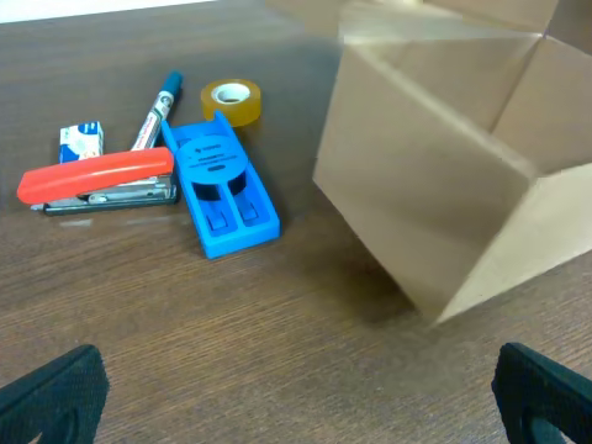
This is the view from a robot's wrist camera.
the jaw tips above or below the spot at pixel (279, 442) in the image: above
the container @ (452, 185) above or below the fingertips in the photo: above
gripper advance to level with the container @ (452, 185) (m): 0.099
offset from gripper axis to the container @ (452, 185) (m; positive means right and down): [0.066, -0.008]
